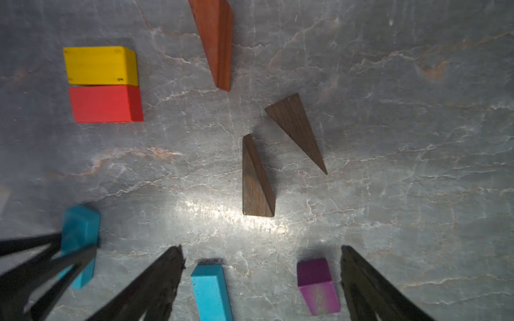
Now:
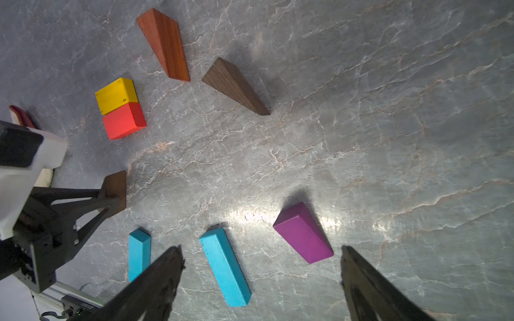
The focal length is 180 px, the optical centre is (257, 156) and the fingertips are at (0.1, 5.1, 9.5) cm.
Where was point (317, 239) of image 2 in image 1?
[333, 300]
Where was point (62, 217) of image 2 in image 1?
out of view
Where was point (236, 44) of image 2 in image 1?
[304, 75]
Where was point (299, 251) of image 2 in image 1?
[311, 306]
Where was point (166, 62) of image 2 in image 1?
[217, 66]
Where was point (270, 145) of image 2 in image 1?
[309, 195]
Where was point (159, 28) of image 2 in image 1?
[220, 18]
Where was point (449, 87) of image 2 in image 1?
[485, 196]
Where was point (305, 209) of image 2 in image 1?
[326, 265]
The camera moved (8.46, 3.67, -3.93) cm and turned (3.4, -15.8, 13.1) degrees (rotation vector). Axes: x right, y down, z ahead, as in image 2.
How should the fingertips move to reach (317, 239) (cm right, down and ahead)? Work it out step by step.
Same point in image 1: (333, 300)
Lens distortion: small
Without the rotation = (333, 300) rotated by (-3.4, 15.8, -13.1) degrees = (452, 320)
Shift in x = 452 - 317 = 135 px
Pixels from centre = 452 - 257 = 195 px
Depth = (focal length * move right - pixels from centre * move ahead) / shift = (180 * 8.46 - 195 * (-3.93)) / 135 = (1522.8 - (-766.35)) / 135 = 2289.15 / 135 = 17.0 cm
Right of the camera ≈ 5.7 cm
Down from the camera ≈ 7.3 cm
From the fingertips = (right, down, depth) - fingertips = (5.7, 7.3, 17.0) - (0.1, 5.1, 9.5) = (5.6, 2.2, 7.5) cm
Between the fingers? no
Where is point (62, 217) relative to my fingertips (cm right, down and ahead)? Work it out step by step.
Same point in image 1: out of view, so can't triangulate
Depth ≈ 18.4 cm
Right of the camera ≈ -20.0 cm
Down from the camera ≈ 5.8 cm
From the fingertips = (right, down, depth) - fingertips = (-20.0, 5.8, 18.4) - (0.1, 5.1, 9.5) = (-20.1, 0.7, 8.9) cm
Between the fingers? no
